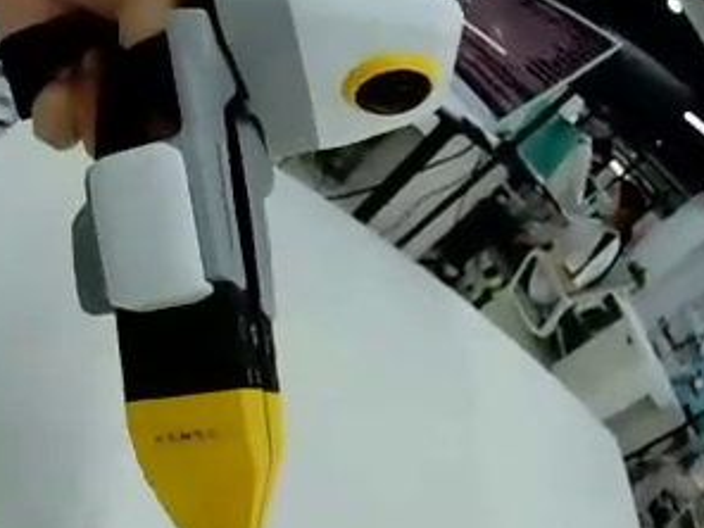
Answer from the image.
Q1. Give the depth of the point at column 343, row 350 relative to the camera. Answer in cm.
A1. 41.9 cm

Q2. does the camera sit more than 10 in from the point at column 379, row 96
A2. No

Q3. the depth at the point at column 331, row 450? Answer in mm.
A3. 332 mm

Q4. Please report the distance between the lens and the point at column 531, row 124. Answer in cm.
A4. 178.3 cm

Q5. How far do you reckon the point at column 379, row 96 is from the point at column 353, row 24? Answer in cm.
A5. 3.0 cm

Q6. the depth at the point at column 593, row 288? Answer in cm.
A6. 212.8 cm

